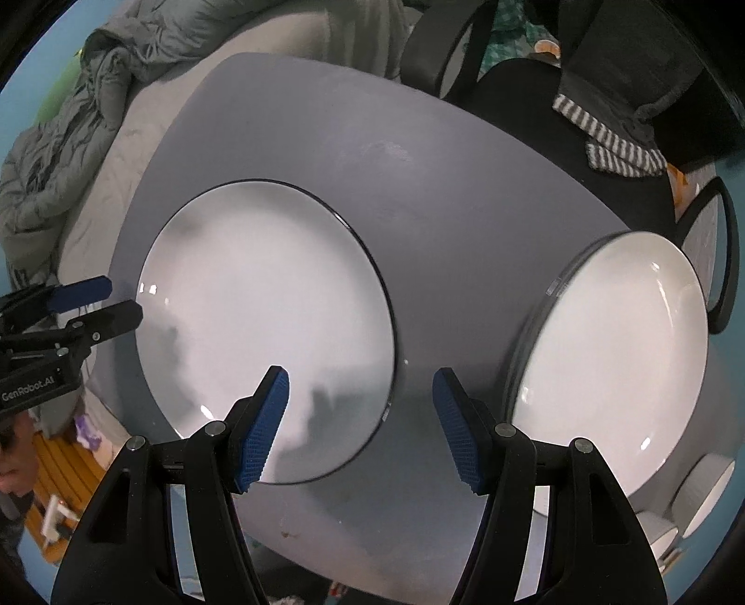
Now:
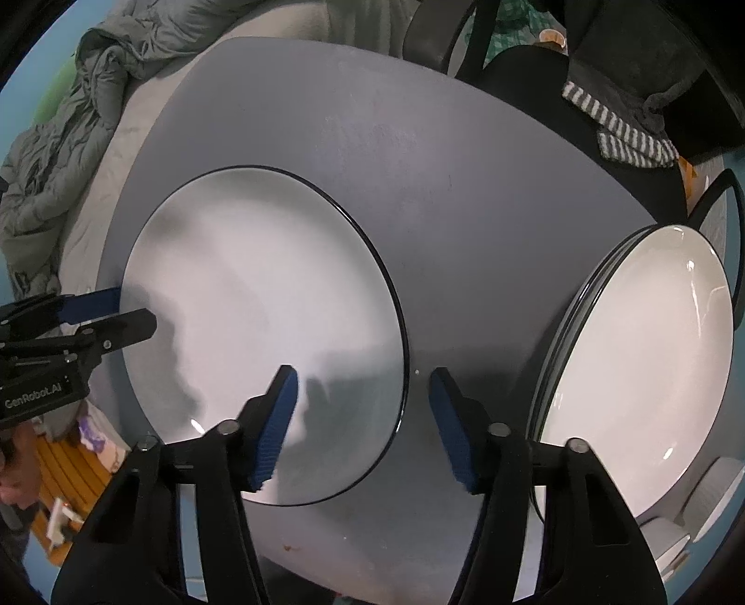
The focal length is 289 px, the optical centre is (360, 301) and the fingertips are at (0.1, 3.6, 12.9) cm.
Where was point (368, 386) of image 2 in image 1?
[358, 386]
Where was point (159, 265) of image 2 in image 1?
[174, 270]
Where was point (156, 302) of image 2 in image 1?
[168, 304]
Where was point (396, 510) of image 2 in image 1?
[389, 493]
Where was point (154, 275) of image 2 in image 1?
[169, 279]
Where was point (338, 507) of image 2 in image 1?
[333, 491]
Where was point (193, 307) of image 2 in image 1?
[199, 308]
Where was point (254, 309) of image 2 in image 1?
[258, 308]
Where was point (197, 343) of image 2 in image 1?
[202, 341]
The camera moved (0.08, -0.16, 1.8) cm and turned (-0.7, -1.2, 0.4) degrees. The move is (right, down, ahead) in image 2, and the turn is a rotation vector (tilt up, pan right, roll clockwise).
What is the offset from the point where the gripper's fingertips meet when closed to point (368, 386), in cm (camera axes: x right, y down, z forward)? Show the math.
Match in image 1: (358, 386)
Lens distortion: small
Without the rotation = (358, 386) rotated by (0.7, 1.2, -0.4) degrees = (365, 382)
Shift in y = 382 - 386 = -4 px, too small to triangulate
Estimated depth ≈ 11.6 cm
Right of the camera = (x - centre x) * depth / focal length = (368 - 360) * 11.6 / 289 = 0.3 cm
Down from the camera = (y - centre y) * depth / focal length = (386 - 301) * 11.6 / 289 = 3.4 cm
Offset = (right, down, depth) - fingertips = (0.3, 3.4, 11.6) - (0.1, 3.6, 12.9) = (0.2, -0.2, -1.3) cm
Is that point where the fingertips would close? yes
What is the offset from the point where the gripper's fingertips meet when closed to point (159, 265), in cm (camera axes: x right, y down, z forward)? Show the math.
Match in image 1: (174, 270)
Lens distortion: too large to triangulate
Estimated depth ≈ 12.9 cm
Right of the camera ≈ -11.0 cm
Down from the camera ≈ -1.9 cm
Offset = (right, down, depth) - fingertips = (-11.0, -1.9, 12.9) - (0.1, 3.6, 12.9) = (-11.1, -5.5, 0.0) cm
Is that point where the fingertips would close? no
